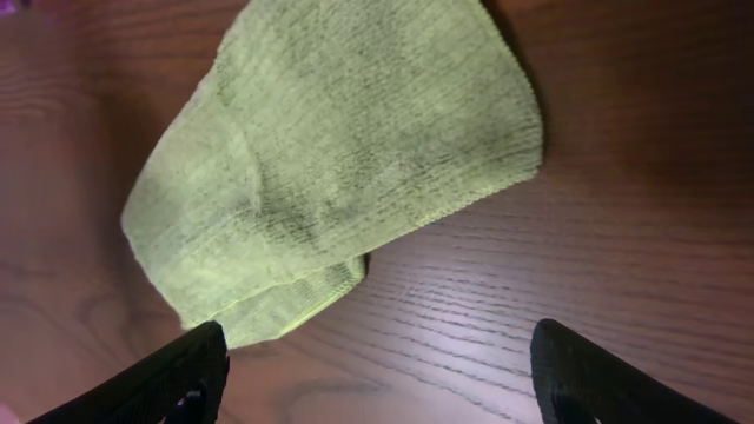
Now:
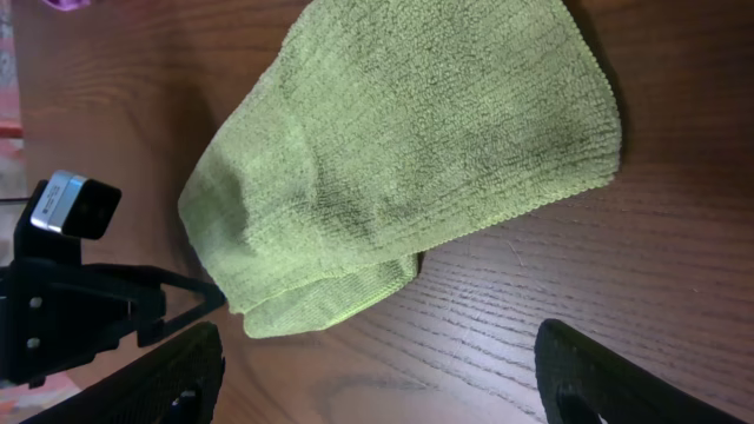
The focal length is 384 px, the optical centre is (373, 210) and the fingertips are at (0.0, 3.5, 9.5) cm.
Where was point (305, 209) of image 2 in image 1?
[250, 216]
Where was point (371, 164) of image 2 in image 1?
[312, 168]
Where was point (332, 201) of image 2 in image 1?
[276, 208]
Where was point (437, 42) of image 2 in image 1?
[368, 46]
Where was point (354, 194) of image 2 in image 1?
[297, 200]
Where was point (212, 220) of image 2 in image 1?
[158, 234]
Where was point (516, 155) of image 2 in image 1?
[447, 153]
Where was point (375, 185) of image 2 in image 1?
[317, 189]
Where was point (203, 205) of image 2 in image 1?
[147, 219]
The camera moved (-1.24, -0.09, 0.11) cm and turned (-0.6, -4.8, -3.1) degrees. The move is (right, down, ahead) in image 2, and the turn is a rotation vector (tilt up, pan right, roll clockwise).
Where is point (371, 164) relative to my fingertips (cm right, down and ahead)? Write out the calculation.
Same point in image 1: (312, 168)
Lens distortion: small
Without the rotation = (312, 168) rotated by (0.6, 4.8, 3.1) degrees = (347, 162)
Disparity in x = 347 - 371 = -24 px
Pixels from centre = 347 - 373 = -26 px
Depth = (focal length * move right - pixels from centre * move ahead) / disparity = (384 * (-1.24) - (-26) * 0.11) / (-24) = (-476.16 - (-2.86)) / (-24) = -473.3 / (-24) = 19.7 cm
Right of the camera = (x - centre x) * depth / focal length = (371 - 373) * 19.7 / 384 = -0.1 cm
Down from the camera = (y - centre y) * depth / focal length = (164 - 210) * 19.7 / 384 = -2.4 cm
From the fingertips = (right, down, depth) - fingertips = (-0.1, -2.4, 19.7) - (0.0, 3.5, 9.5) = (-0.1, -5.9, 10.2) cm
Is that point where the fingertips would close? no
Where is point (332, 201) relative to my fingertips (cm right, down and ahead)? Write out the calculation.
Same point in image 1: (276, 208)
Lens distortion: small
Without the rotation = (276, 208) rotated by (0.6, 4.8, 3.1) degrees = (310, 200)
Disparity in x = 310 - 332 = -22 px
Pixels from centre = 310 - 373 = -63 px
Depth = (focal length * move right - pixels from centre * move ahead) / disparity = (384 * (-1.24) - (-63) * 0.11) / (-22) = (-476.16 - (-6.93)) / (-22) = -469.23 / (-22) = 21.3 cm
Right of the camera = (x - centre x) * depth / focal length = (332 - 373) * 21.3 / 384 = -2.3 cm
Down from the camera = (y - centre y) * depth / focal length = (201 - 210) * 21.3 / 384 = -0.5 cm
From the fingertips = (right, down, depth) - fingertips = (-2.3, -0.5, 21.3) - (0.0, 3.5, 9.5) = (-2.3, -4.0, 11.8) cm
Is that point where the fingertips would close? no
